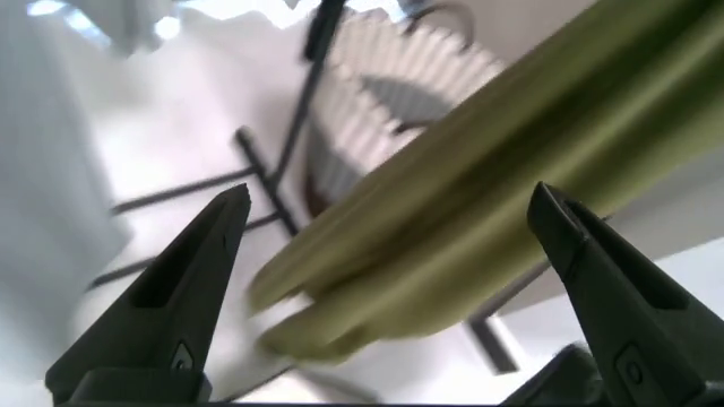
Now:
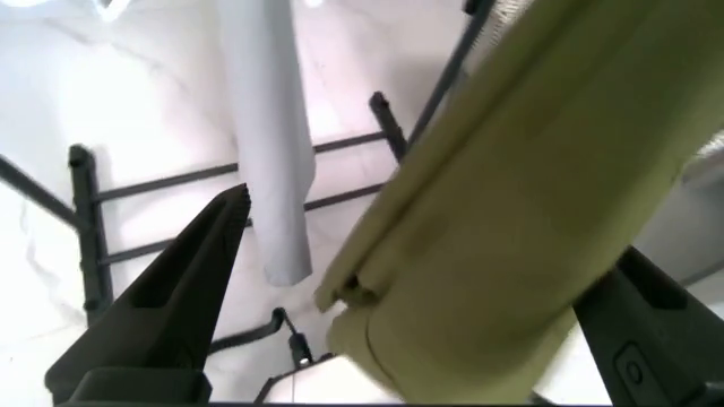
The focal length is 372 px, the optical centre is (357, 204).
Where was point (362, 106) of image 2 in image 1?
[226, 144]
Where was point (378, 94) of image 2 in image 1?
[243, 129]
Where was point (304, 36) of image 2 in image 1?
[157, 71]
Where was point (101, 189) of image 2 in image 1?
out of view
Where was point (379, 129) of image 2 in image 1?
[245, 166]
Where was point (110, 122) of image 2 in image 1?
out of view
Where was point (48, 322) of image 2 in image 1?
out of view
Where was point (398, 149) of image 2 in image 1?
[266, 186]
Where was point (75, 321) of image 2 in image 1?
out of view
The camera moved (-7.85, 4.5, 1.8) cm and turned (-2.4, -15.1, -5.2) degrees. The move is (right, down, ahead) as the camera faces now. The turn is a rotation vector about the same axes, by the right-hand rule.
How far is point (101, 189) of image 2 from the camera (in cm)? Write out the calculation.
Match in image 1: out of view, so can't triangulate
Depth ~ 78.6 cm
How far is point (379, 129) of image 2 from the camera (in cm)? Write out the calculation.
Match in image 1: (245, 166)
Lens distortion: small
With the camera's turn undone = (245, 166) rotated by (2.4, 15.1, 5.2) degrees = (350, 147)
Disparity in x = 350 - 379 = -29 px
Pixels from centre = 350 - 357 = -7 px
Depth = (focal length * move right - pixels from centre * move ahead) / disparity = (372 * (-7.85) - (-7) * 1.8) / (-29) = (-2920.2 - (-12.6)) / (-29) = -2907.6 / (-29) = 100.3 cm
